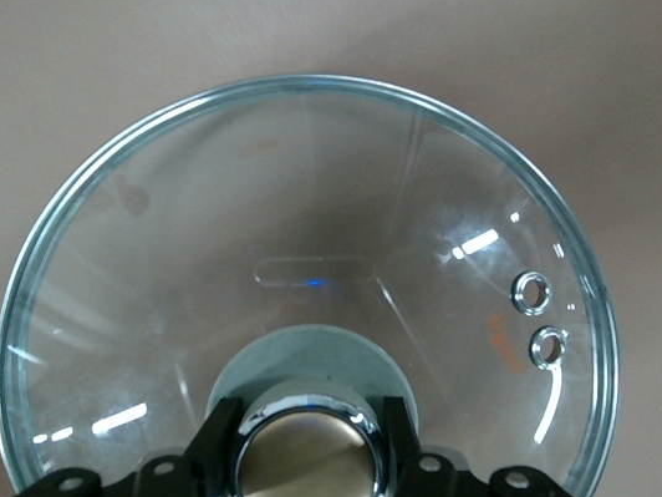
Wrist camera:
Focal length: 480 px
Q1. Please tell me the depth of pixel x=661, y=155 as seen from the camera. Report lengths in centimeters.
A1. 26.9 centimeters

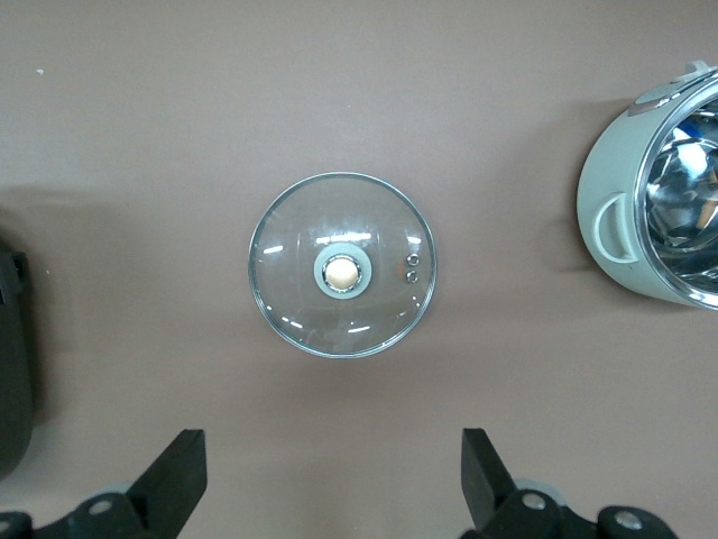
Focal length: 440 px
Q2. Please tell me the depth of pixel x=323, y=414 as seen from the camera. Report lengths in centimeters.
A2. 59.0 centimeters

